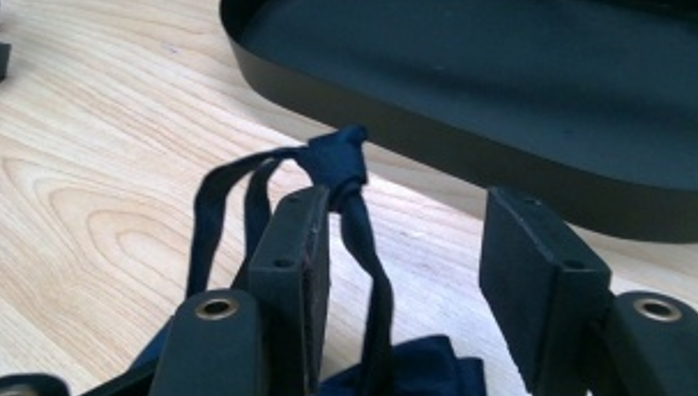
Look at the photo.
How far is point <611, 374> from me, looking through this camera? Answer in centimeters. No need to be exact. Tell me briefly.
Estimated at 7 centimetres.
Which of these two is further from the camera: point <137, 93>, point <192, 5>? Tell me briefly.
Point <192, 5> is the farther one.
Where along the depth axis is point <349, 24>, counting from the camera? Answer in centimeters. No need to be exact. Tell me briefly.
Somewhere near 29 centimetres.
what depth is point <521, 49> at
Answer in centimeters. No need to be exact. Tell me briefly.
25 centimetres, roughly.
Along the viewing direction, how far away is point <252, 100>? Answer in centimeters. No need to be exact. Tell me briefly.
26 centimetres or so.
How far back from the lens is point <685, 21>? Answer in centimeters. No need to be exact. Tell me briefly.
24 centimetres from the camera.
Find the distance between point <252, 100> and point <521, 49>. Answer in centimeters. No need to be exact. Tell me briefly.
Somewhere around 14 centimetres.
